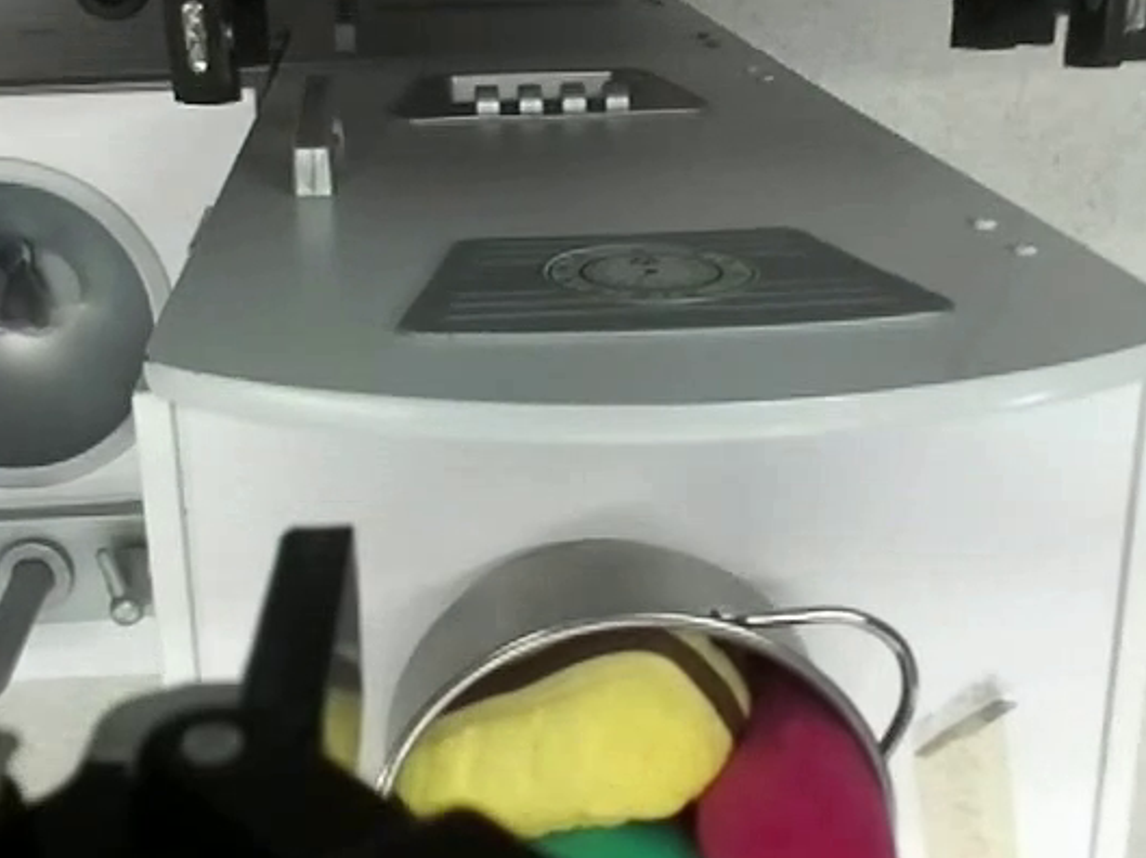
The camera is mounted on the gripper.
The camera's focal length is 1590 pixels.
the yellow plush at x=585, y=742_width ... 4.2 centimeters
length (the yellow plush at x=585, y=742) ... 7.9 centimeters
